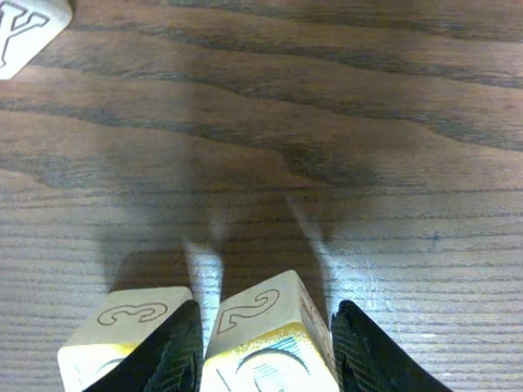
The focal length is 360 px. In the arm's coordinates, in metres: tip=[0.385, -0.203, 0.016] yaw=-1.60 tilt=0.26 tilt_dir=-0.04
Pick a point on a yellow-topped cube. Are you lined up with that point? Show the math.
Yellow-topped cube: at (262, 314)
Where the gripper would land: (261, 321)
Offset right in the picture ≈ 0.001 m
Offset up in the picture ≈ 0.001 m
Picture right, in the arm's axes = (cos(yaw), sin(yaw)) = (cos(-1.60), sin(-1.60)) = (-0.029, -1.000)
Picture up, in the arm's axes = (-sin(yaw), cos(yaw)) = (1.000, -0.029)
Move = offset right * picture right + offset up * picture up = 0.001 * (-0.029, -1.000) + 0.001 * (1.000, -0.029) = (0.001, -0.001) m
Goal = tip + move = (0.385, -0.203) + (0.001, -0.001) = (0.386, -0.204) m
Distance to move = sqrt(0.001^2 + (-0.001)^2) = 0.001 m
Lined up (within 0.02 m)? 0.001 < 0.02, so yes
